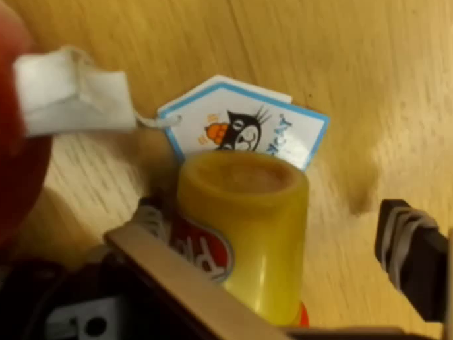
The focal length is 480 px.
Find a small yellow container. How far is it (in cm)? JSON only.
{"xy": [243, 191], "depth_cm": 12.9}
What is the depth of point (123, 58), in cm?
13.9
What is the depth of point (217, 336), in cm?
8.1
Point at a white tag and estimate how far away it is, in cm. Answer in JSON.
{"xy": [235, 119], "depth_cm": 14.7}
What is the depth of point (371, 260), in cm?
18.1
